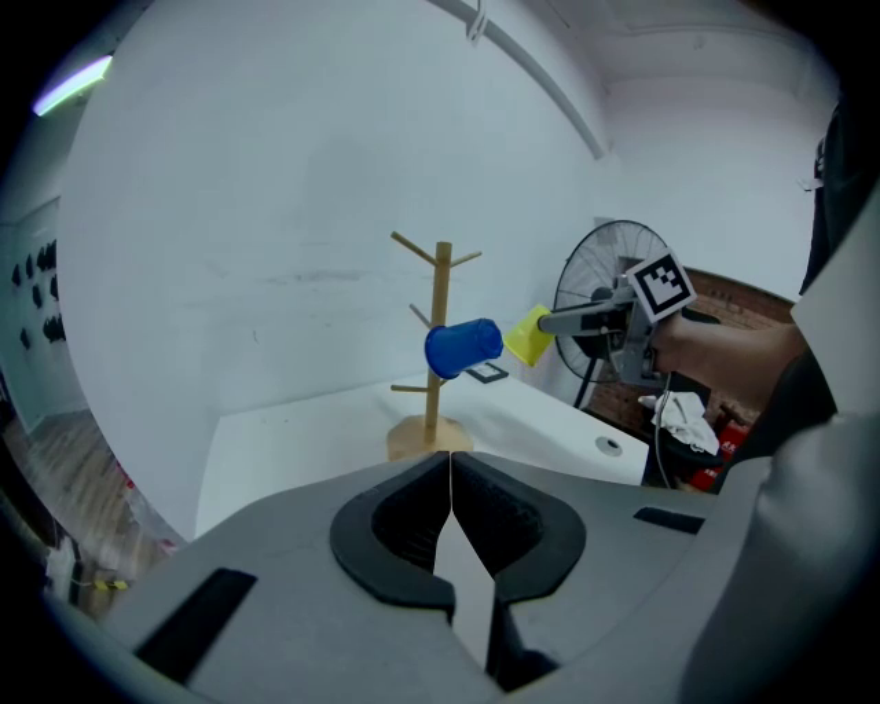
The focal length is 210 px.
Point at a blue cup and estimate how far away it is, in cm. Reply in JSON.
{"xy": [462, 345], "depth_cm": 23.0}
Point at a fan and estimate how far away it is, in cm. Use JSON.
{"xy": [615, 245], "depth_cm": 71.3}
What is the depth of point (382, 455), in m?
0.334
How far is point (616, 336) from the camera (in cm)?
21.7
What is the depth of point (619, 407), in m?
1.464
